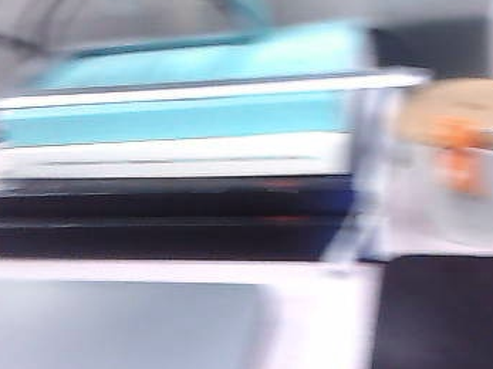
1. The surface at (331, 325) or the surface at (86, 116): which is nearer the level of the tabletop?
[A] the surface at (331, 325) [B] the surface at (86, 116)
[A]
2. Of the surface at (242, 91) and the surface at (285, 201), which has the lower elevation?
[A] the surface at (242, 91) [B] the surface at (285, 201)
[B]
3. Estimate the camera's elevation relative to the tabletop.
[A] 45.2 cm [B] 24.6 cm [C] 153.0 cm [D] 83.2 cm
[B]
